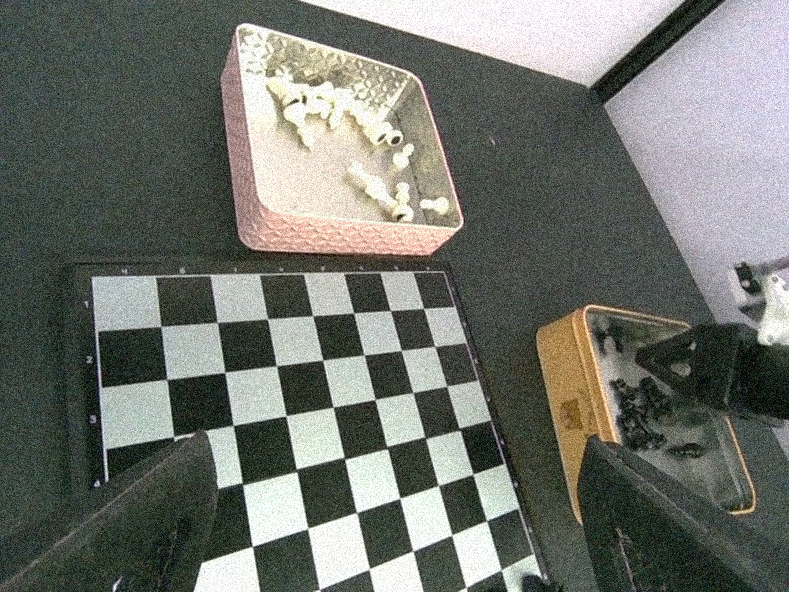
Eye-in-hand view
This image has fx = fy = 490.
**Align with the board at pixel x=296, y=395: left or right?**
left

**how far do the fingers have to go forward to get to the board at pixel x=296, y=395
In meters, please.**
0.172

